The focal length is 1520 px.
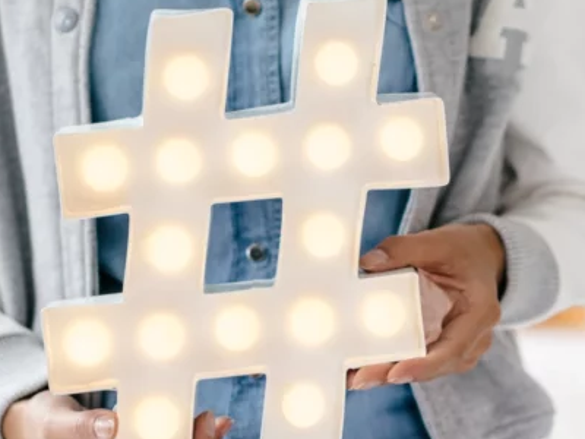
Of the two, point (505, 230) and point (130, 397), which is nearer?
point (130, 397)

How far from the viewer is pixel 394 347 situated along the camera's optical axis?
831mm

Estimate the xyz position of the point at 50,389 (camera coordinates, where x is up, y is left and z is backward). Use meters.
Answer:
(-0.09, 0.13, -0.84)

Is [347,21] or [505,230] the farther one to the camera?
[505,230]

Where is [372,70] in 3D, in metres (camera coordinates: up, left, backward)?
(0.08, -0.04, -0.82)

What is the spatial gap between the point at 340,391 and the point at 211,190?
131 millimetres

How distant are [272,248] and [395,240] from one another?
0.12m

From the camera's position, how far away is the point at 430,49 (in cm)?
100

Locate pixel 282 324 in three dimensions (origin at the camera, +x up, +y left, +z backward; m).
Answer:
(-0.06, 0.01, -0.83)

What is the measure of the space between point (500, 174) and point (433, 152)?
295 mm

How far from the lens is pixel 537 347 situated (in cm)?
359

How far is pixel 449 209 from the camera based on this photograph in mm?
1041

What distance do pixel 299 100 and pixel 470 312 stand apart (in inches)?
7.0

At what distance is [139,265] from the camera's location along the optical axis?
818 mm

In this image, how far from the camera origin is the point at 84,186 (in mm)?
810

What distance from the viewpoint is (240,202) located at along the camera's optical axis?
975 mm

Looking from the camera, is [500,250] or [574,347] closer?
[500,250]

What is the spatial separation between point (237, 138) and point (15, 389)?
9.0 inches

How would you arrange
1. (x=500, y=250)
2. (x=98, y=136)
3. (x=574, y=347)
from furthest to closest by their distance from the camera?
1. (x=574, y=347)
2. (x=500, y=250)
3. (x=98, y=136)

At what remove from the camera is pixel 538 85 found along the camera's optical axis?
1.07 meters

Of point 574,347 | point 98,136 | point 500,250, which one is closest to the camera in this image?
point 98,136

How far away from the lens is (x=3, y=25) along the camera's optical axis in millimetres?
1016

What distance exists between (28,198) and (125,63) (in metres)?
0.12
